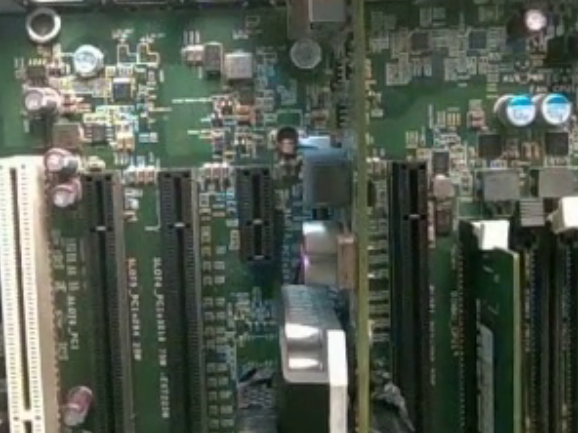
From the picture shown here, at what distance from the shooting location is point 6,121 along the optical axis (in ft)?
0.672

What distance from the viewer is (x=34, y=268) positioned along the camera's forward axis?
198 mm

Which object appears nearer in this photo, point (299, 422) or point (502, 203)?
point (299, 422)

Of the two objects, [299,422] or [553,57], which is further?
[553,57]

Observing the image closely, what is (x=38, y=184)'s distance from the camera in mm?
199

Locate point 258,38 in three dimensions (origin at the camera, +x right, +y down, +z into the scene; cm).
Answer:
(-0.8, -4.8, 20.5)

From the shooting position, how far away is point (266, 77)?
206mm

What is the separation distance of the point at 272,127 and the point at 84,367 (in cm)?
8.4

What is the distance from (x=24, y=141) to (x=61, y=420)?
0.252 ft

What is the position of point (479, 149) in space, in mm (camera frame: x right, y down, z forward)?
(52, -19, 210)

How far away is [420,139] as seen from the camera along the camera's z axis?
0.689 feet

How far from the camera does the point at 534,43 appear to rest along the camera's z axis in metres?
0.208

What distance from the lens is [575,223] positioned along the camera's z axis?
0.195 metres

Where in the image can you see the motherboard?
(145,258)

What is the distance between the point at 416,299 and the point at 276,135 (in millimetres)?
58

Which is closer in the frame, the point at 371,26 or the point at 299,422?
the point at 299,422

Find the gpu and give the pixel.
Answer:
(317, 375)

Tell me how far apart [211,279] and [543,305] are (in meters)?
0.091

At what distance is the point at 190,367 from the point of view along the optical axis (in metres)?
0.213
